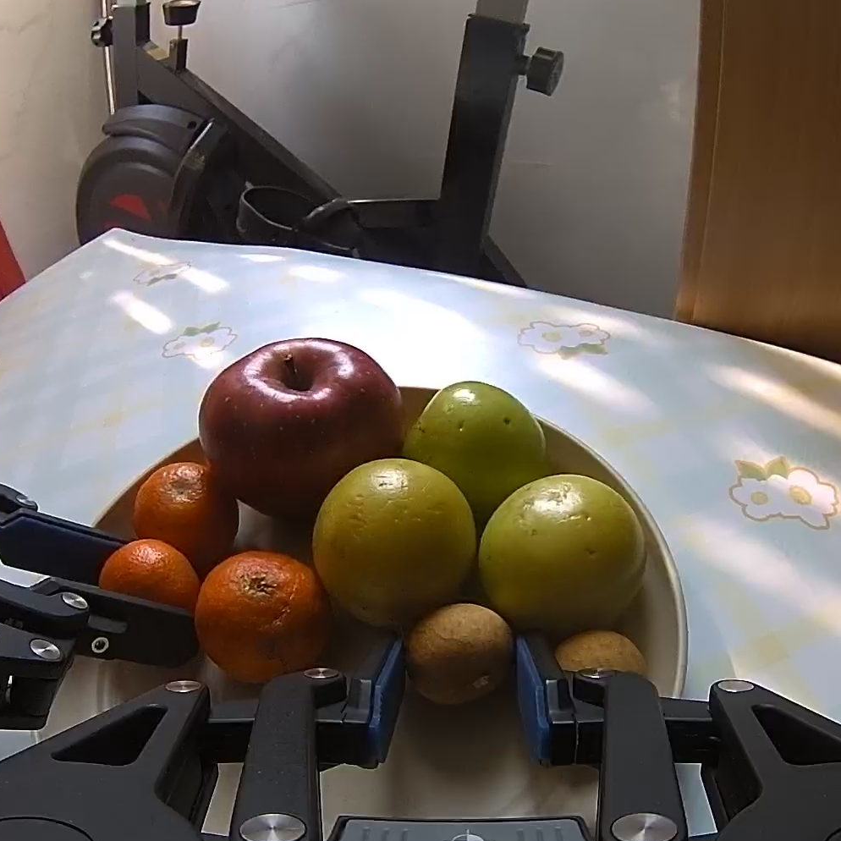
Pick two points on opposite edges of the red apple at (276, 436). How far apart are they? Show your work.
Actual span ≈ 6.3 cm
Opposite edges: (220, 477), (377, 364)
Span in pixels = √((377 - 220)² + (477 - 364)²) = 193 px
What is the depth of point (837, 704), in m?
0.162
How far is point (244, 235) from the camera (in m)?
0.595
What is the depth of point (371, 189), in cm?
103.7
